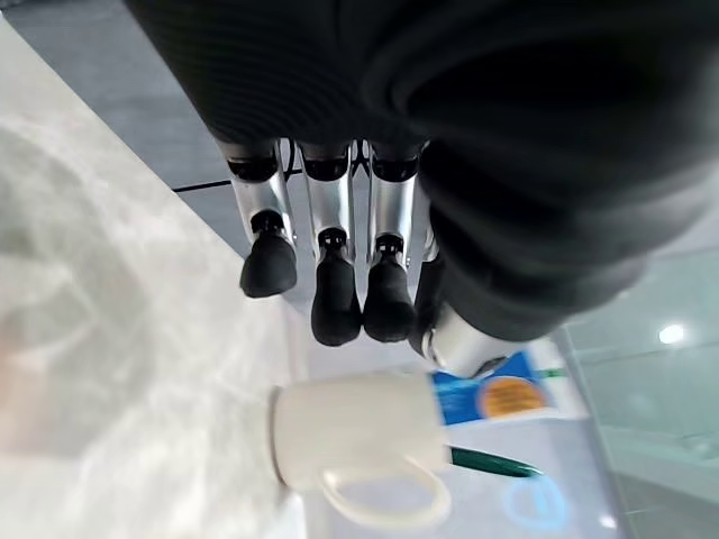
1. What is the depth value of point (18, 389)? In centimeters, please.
9.5 centimeters
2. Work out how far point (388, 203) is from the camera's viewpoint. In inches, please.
5.4 inches
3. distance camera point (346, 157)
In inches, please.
5.1 inches
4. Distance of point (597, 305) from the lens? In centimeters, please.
7.0 centimeters
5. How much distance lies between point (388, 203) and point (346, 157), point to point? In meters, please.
0.023 meters
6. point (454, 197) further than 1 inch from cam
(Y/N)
Y
